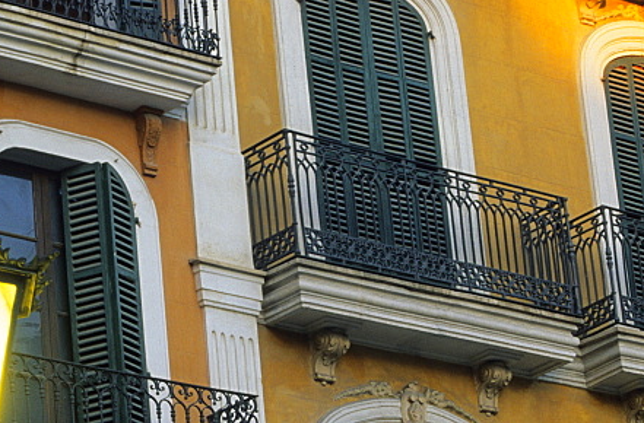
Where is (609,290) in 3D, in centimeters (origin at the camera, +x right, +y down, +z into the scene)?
(217, 60, 2165)

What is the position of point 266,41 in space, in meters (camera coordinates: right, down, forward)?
(-0.41, -1.25, 21.07)

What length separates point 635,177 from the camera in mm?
22866

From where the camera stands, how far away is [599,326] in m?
21.3

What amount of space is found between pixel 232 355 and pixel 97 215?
1354mm

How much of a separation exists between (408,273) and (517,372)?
1336 millimetres

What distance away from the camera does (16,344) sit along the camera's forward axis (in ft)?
61.8

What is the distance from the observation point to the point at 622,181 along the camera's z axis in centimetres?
2274

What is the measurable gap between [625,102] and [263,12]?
3559 millimetres

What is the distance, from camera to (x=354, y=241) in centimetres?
2002

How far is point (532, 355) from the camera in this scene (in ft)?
67.6

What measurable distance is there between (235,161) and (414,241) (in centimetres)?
142

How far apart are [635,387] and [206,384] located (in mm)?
3745

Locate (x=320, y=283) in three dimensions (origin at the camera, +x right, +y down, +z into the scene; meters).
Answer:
(-0.01, 0.49, 19.64)

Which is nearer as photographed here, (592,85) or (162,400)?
(162,400)

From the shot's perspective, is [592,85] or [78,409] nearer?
[78,409]

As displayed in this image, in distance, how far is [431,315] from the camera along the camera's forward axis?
2008 centimetres

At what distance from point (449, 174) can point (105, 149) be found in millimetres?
2748

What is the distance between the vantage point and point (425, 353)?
67.4 ft

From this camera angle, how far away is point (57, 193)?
19.5m
